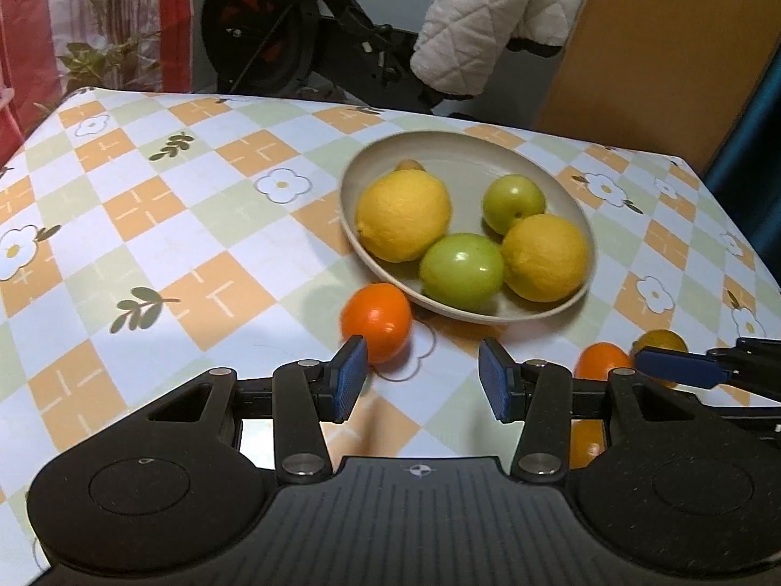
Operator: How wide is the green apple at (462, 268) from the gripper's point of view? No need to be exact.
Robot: Approx. 5 centimetres.
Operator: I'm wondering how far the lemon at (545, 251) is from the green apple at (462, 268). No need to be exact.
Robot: Approx. 5 centimetres.
